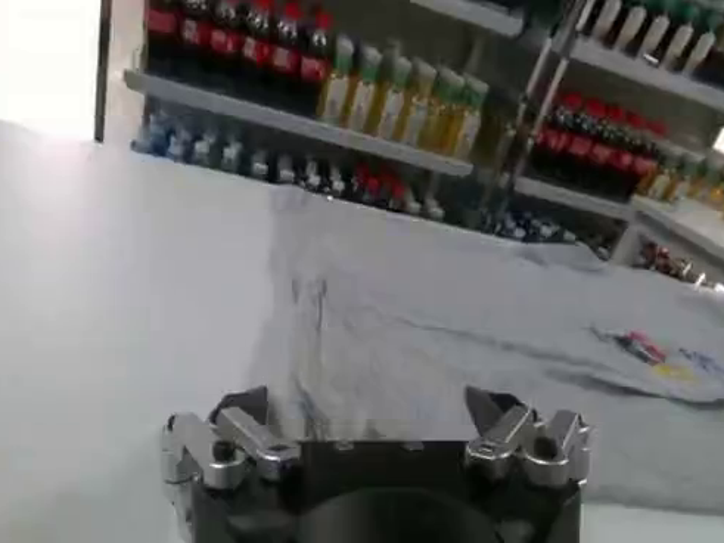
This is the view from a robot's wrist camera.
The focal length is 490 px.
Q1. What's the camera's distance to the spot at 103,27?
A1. 38.6 in

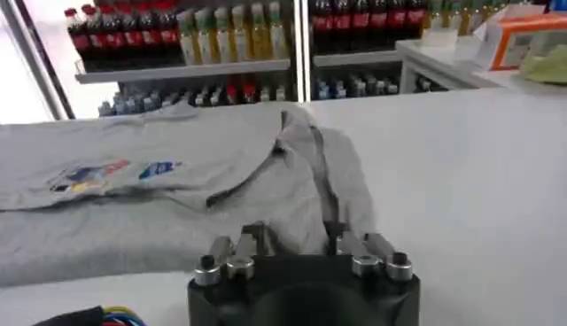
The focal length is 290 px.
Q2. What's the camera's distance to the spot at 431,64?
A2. 30.2 in

